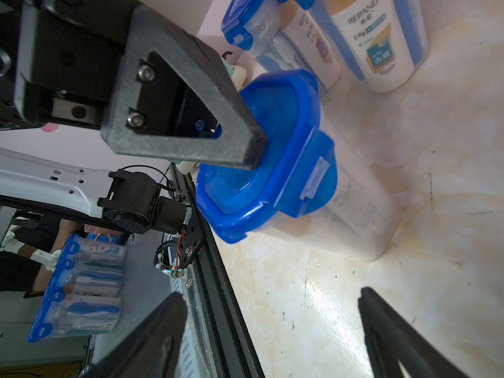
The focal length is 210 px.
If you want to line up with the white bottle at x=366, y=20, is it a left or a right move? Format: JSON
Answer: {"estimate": "right"}
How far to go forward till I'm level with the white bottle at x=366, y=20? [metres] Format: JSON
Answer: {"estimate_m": 0.144}
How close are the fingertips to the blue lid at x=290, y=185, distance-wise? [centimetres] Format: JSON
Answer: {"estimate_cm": 5.1}
